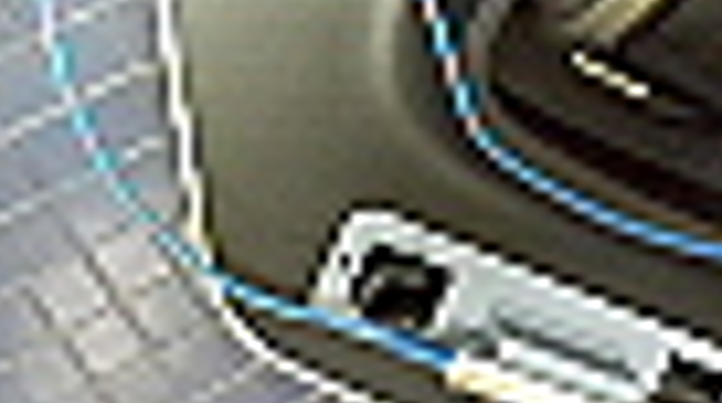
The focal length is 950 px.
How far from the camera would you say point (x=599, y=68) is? 0.45m.
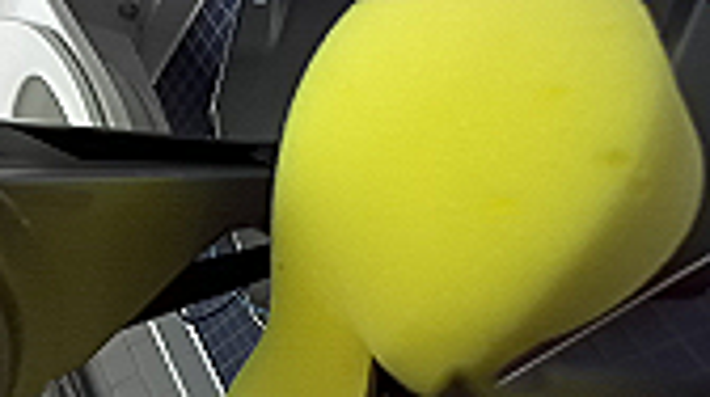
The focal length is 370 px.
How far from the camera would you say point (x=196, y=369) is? 1.06m.
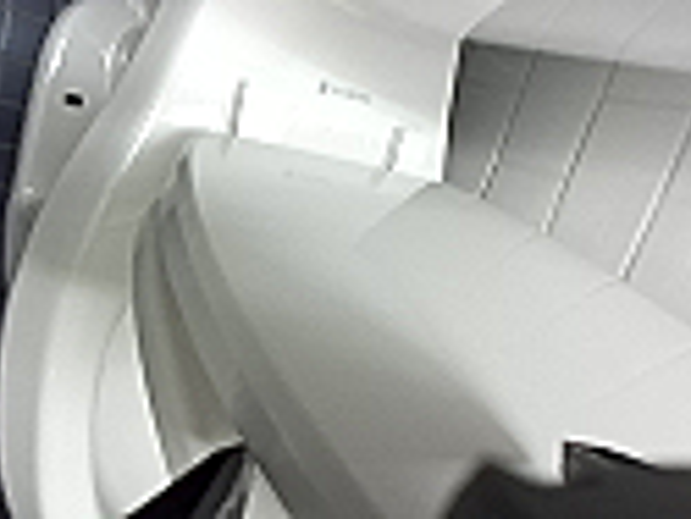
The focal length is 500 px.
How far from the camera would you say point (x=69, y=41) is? 0.57m.
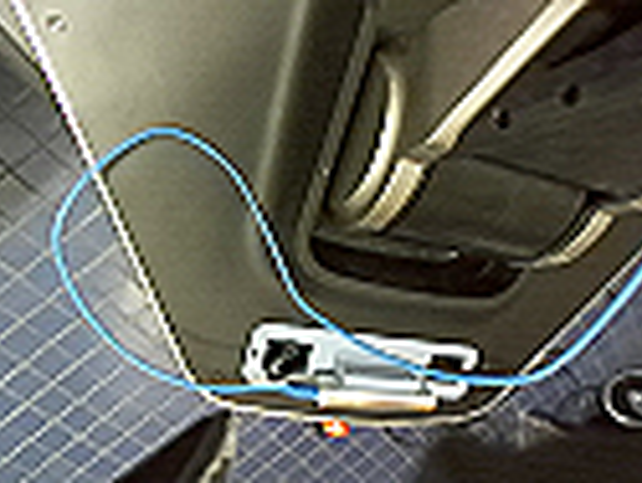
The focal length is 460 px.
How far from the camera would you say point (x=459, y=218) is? 0.30m.
